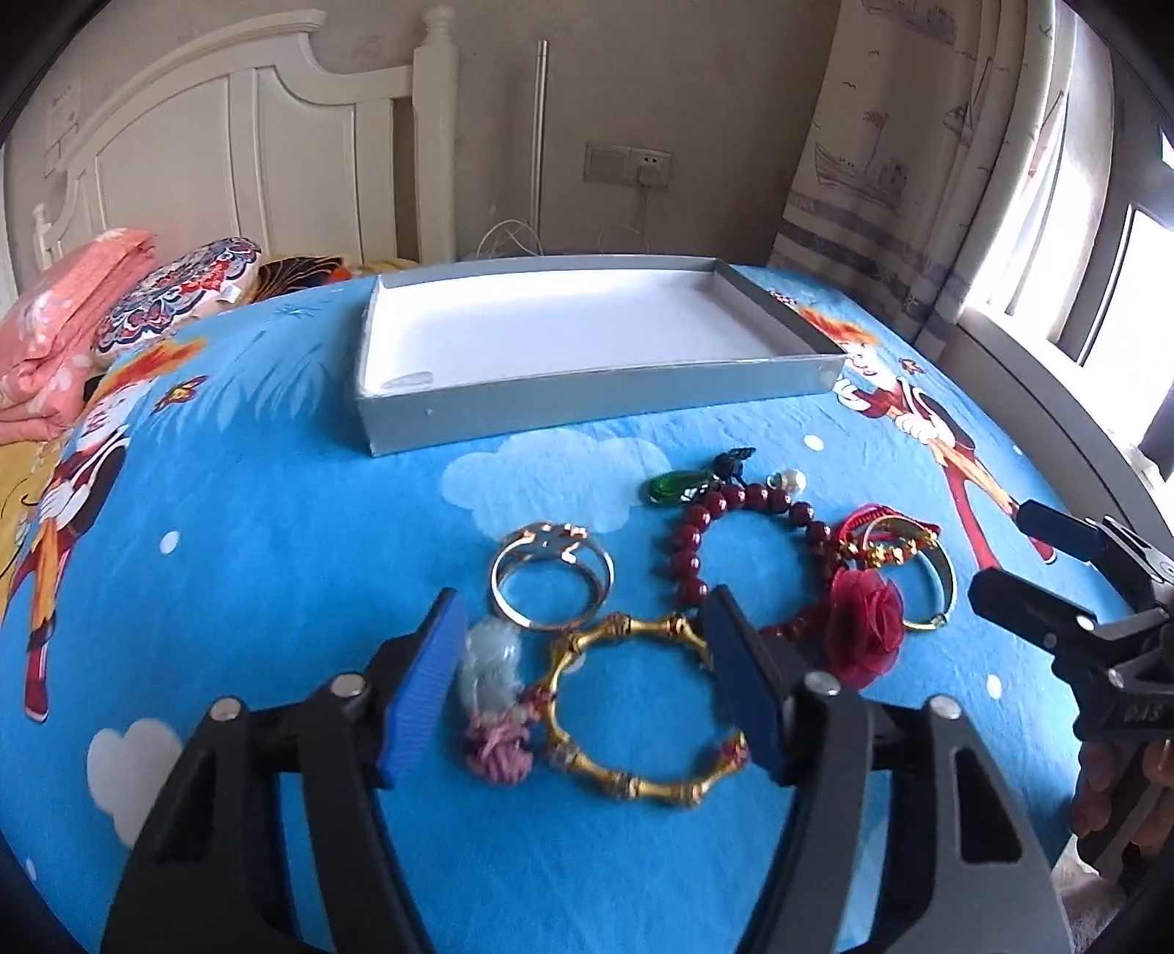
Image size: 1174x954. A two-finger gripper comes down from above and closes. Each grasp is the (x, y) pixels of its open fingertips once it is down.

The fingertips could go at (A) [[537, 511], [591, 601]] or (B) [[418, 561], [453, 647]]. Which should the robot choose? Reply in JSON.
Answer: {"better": "A", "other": "misses"}

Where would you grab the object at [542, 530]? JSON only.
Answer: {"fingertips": [[523, 522], [566, 593]]}

